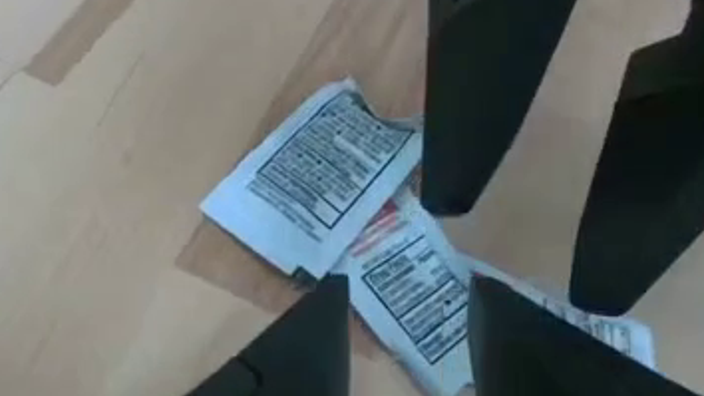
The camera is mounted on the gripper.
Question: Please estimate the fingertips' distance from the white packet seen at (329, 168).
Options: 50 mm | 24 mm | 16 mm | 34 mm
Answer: 50 mm

